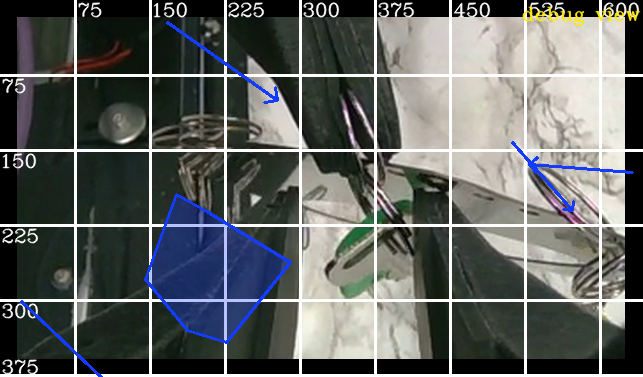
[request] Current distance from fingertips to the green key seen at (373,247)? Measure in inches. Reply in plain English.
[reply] The gap from the gripper tips to the green key seen at (373,247) is around 0.4 inches.
